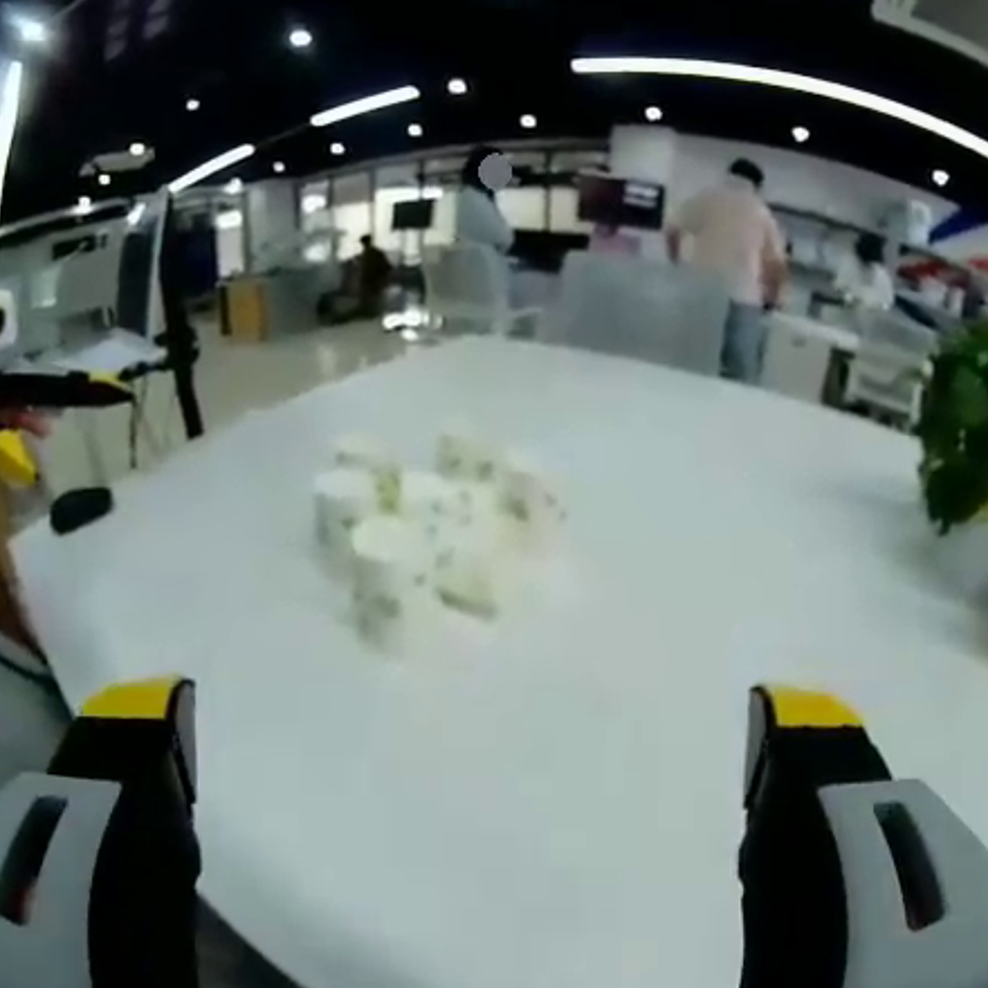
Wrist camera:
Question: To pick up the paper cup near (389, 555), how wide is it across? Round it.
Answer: Around 2 in.

